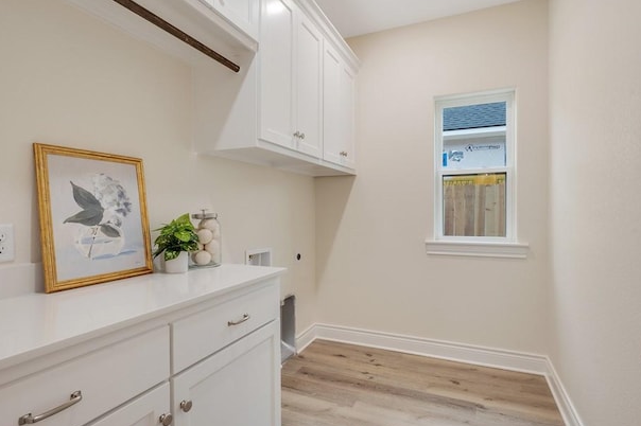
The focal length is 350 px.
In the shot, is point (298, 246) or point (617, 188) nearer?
point (617, 188)

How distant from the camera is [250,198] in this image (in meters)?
2.21

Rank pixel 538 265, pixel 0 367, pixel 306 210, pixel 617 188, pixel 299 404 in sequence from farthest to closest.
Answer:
1. pixel 306 210
2. pixel 538 265
3. pixel 299 404
4. pixel 617 188
5. pixel 0 367

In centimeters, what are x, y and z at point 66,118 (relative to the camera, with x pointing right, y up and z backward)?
(-89, 33, -121)

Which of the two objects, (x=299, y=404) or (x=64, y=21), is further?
(x=299, y=404)

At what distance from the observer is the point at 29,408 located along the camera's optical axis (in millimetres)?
691

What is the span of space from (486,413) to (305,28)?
2494mm

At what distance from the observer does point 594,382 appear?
5.10 ft

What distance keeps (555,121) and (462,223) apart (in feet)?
3.10

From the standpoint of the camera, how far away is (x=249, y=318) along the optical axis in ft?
4.47

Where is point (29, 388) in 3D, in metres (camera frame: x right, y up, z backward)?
(-0.58, -0.35, -0.69)

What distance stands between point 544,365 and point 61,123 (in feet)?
10.2

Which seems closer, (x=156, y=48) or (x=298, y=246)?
(x=156, y=48)

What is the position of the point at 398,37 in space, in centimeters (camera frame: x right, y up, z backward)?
(64, 144, -287)

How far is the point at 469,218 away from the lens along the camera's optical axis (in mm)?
2781

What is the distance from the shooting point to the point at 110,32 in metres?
1.35

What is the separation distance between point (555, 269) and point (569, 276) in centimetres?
35

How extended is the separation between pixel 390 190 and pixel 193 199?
168cm

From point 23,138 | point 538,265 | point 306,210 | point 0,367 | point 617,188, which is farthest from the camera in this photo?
point 306,210

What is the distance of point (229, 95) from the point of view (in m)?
1.68

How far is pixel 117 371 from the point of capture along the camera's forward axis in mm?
857

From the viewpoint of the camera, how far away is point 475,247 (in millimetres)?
2662

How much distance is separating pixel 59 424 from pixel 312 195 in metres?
2.51
